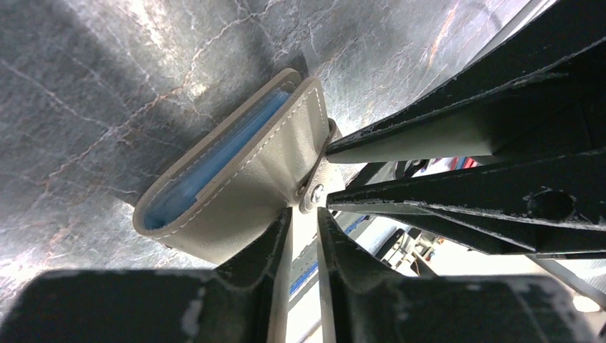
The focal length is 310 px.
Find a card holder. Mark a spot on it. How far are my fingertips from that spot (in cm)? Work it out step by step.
Where the fingertips would meet: at (303, 211), depth ≈ 14.9 cm
Card holder: at (207, 224), depth ≈ 10.3 cm
Ahead = object depth − fingertip depth = 10.3 − 14.9 = -4.6 cm
Right of the fingertips ≈ -3.1 cm
Down from the fingertips ≈ -0.1 cm
Total distance = √(ahead² + right² + down²) = √((-4.6)² + (-3.1)² + (-0.1)²) = 5.5 cm
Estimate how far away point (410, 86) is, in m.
0.209
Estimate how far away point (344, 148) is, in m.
0.133
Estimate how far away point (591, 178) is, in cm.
7.4
